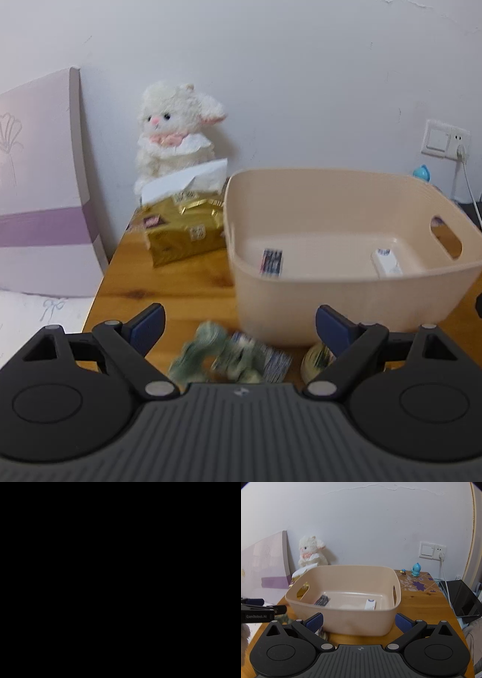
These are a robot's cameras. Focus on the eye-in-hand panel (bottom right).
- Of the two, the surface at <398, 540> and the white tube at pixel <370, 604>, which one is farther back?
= surface at <398, 540>
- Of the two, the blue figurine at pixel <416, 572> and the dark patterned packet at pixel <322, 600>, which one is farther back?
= blue figurine
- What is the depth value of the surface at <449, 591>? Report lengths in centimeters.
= 48.3
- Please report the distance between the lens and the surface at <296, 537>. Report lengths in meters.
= 0.562
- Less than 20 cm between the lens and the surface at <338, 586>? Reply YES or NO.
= NO
